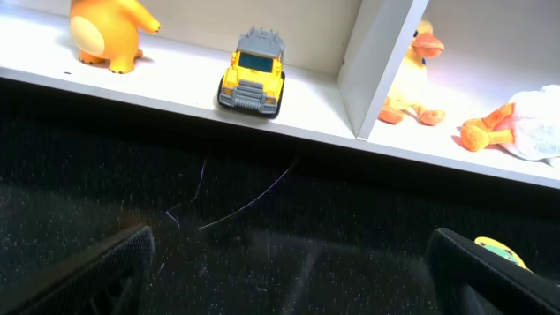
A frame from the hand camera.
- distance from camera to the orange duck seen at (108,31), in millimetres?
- approximately 281 millimetres
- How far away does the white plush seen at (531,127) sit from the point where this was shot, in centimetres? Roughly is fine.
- approximately 32 centimetres
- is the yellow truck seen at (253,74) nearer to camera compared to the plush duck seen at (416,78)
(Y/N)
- Y
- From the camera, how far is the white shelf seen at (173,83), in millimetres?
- approximately 317 millimetres
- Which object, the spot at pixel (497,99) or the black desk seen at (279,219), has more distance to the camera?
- the spot at pixel (497,99)
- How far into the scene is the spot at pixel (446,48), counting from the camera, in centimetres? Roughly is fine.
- approximately 40 centimetres
